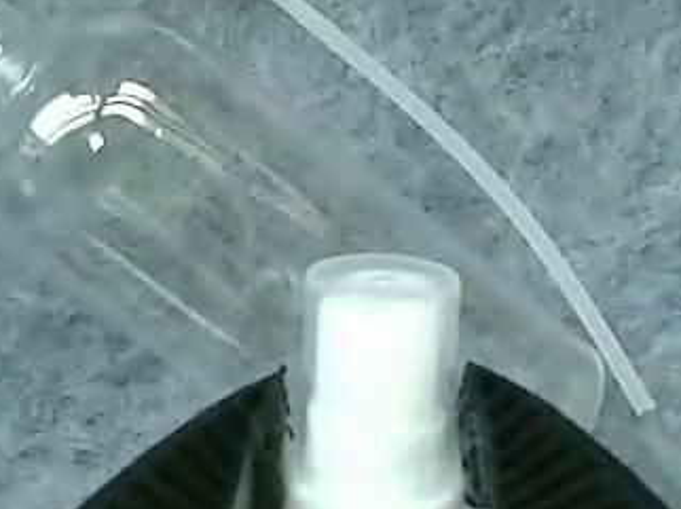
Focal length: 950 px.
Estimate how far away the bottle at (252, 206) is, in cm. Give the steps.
True span ~ 4.7 cm
Endpoints: (160, 346), (305, 127)
Span in the image = sqrt((305 - 160)**2 + (346 - 127)**2) = 263 px
Distance = focal length * true span / span in the image = 950 * 4.7 / 263 = 17.0 cm
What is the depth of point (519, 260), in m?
0.163
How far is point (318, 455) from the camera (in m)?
0.125
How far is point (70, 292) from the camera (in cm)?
17.1
